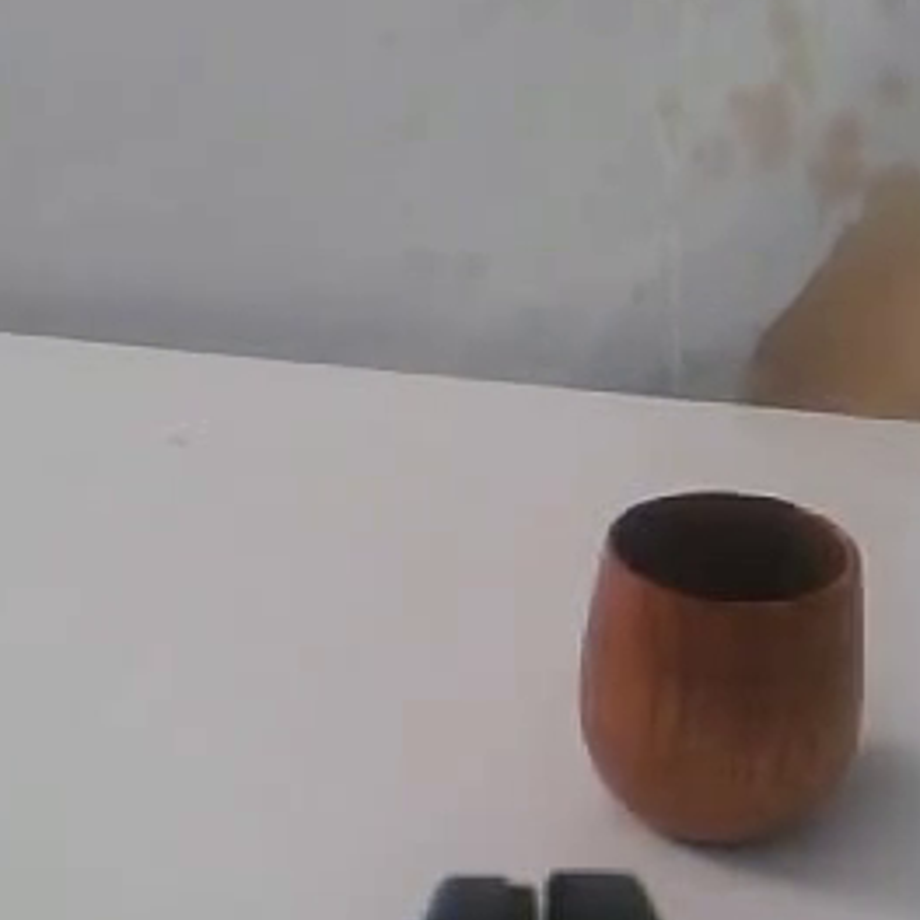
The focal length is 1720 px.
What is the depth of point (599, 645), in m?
0.443
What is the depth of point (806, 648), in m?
0.428
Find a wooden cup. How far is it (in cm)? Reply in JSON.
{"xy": [722, 666], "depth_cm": 42.4}
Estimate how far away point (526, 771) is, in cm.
49.2
